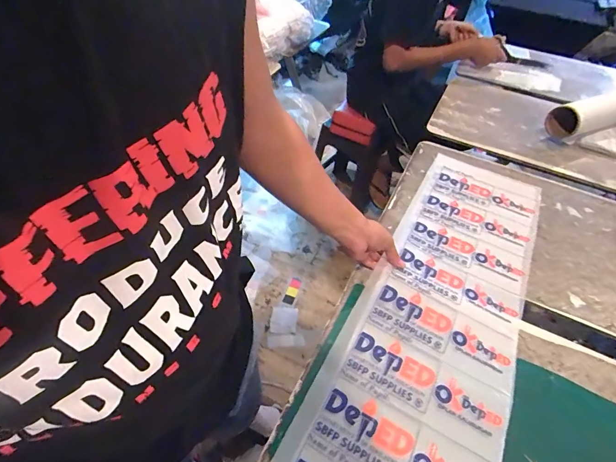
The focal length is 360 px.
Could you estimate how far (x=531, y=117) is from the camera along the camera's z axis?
1.068m

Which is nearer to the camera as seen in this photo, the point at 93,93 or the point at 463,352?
the point at 93,93

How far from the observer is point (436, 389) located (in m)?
0.518

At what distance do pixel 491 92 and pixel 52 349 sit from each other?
1.343 m

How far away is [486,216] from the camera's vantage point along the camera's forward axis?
0.786 m

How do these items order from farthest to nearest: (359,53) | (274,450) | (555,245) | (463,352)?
1. (359,53)
2. (555,245)
3. (463,352)
4. (274,450)

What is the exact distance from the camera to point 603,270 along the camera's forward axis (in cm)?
69.7

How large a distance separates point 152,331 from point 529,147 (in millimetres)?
1082

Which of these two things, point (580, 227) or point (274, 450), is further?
point (580, 227)

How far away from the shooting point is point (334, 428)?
47.3 centimetres

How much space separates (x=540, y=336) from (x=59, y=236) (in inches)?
26.79

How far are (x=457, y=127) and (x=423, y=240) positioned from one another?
475mm

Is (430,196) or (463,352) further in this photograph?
(430,196)

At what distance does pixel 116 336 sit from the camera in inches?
8.81

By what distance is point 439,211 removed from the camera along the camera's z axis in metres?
0.784

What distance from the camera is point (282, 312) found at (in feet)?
4.837

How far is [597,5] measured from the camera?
6.683ft

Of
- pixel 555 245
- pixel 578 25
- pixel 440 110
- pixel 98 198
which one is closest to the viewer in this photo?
pixel 98 198

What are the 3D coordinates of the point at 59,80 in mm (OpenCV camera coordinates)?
(-109, -66, 151)

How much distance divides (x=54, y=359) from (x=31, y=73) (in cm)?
14.5

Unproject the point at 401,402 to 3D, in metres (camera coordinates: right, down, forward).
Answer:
(0.130, 0.240, 0.505)

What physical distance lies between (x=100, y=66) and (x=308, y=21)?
1459 mm

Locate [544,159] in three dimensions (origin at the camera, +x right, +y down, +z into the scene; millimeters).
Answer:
(608, -185, 949)
